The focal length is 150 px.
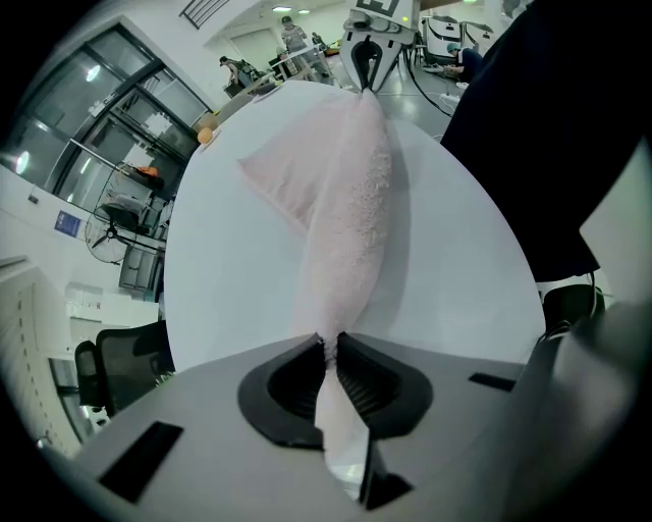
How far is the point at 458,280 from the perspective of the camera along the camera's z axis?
11.8cm

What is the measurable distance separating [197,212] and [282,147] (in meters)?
0.264

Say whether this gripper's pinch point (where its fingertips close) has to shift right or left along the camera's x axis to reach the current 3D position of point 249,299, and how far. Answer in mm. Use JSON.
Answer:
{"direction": "left", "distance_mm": 111}

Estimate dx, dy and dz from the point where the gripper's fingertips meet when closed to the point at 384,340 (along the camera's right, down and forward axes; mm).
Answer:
(46, 22, 18)

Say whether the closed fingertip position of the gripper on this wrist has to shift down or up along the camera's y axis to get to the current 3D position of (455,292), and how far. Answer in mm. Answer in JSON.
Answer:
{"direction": "up", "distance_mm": 22}

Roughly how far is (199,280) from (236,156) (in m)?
0.304

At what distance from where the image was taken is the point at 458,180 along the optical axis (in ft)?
0.452

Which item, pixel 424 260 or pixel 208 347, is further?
pixel 208 347

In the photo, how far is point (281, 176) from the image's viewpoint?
220mm

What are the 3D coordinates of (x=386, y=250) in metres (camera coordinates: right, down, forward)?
(0.060, -0.009, 0.148)

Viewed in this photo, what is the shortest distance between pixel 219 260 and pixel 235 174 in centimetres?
19.1

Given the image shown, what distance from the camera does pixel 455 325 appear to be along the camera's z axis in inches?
4.29

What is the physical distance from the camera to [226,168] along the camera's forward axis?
1.005 feet

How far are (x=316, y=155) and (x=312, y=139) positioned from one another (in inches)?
2.04

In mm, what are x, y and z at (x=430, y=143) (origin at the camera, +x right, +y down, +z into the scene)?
(147, -164, 161)

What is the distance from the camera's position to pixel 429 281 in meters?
0.127

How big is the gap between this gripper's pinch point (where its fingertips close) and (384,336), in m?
0.053

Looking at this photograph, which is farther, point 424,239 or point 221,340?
point 221,340

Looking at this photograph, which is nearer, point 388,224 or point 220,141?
point 388,224

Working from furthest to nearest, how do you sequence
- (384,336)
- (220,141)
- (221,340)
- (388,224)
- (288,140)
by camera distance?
1. (220,141)
2. (288,140)
3. (221,340)
4. (388,224)
5. (384,336)

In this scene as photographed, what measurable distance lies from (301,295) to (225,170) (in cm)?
36.6

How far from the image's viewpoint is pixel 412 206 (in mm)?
150

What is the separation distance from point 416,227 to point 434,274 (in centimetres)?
5.1

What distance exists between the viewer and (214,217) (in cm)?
26.4

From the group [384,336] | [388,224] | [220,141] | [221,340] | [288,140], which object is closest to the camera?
[384,336]

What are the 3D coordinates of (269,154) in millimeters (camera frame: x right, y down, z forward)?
(-111, -203, 253)

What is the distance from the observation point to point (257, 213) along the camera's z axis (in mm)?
218
